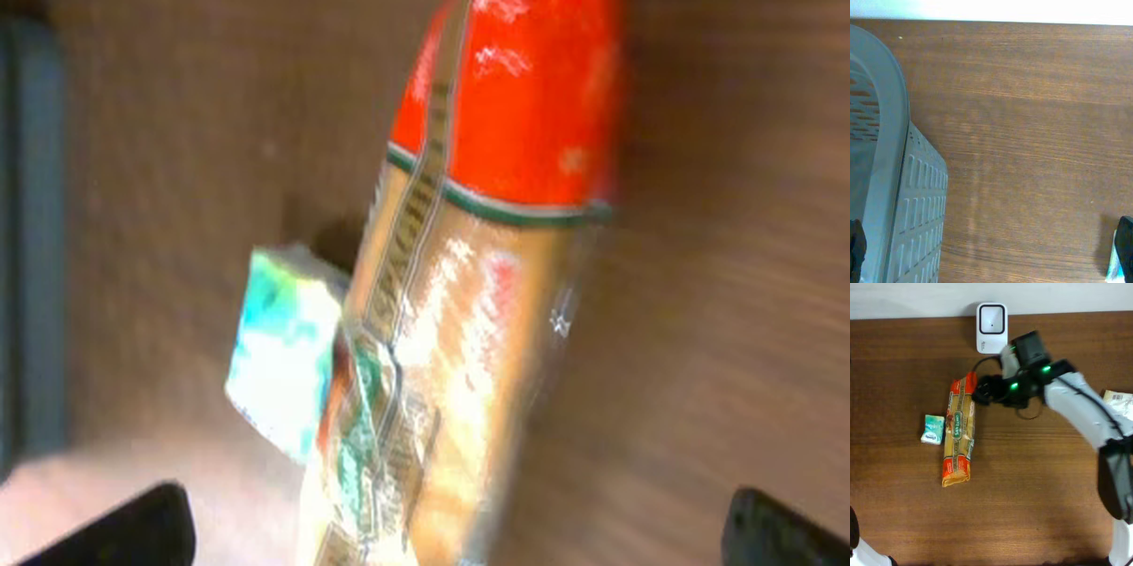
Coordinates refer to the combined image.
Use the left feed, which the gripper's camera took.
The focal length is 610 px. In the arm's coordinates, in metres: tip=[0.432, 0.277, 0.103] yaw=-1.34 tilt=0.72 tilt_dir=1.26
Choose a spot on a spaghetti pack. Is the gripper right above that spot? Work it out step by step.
Spaghetti pack: pixel (462, 297)
Spot straight below the gripper: (677, 386)
Gap right in the image ≈ -0.040 m
Gap up in the image ≈ 0.028 m
Image right, in the arm's axes = (cos(yaw), sin(yaw)) = (cos(-1.34), sin(-1.34)) = (0.229, -0.973)
Image up, in the arm's axes = (-sin(yaw), cos(yaw)) = (0.973, 0.229)
Move = gap right × image right + gap up × image up = -0.040 × (0.229, -0.973) + 0.028 × (0.973, 0.229) = (0.018, 0.045) m
New position = tip + move = (0.432, 0.277) + (0.018, 0.045) = (0.450, 0.322) m
Distance to move = √(0.018² + 0.045²) = 0.048 m
Lined up (within 0.02 m)? 0.048 ≥ 0.02, so no
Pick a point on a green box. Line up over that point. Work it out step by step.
Green box: pixel (283, 342)
Spot straight below the gripper: (677, 386)
Gap right in the image ≈ -0.145 m
Gap up in the image ≈ 0.003 m
Image right, in the arm's axes = (cos(yaw), sin(yaw)) = (cos(-1.34), sin(-1.34)) = (0.229, -0.973)
Image up, in the arm's axes = (-sin(yaw), cos(yaw)) = (0.973, 0.229)
Move = gap right × image right + gap up × image up = -0.145 × (0.229, -0.973) + 0.003 × (0.973, 0.229) = (-0.030, 0.142) m
New position = tip + move = (0.432, 0.277) + (-0.030, 0.142) = (0.402, 0.419) m
Distance to move = √((-0.030)² + 0.142²) = 0.145 m
Lined up before the move (within 0.02 m)? 0.145 ≥ 0.02, so no
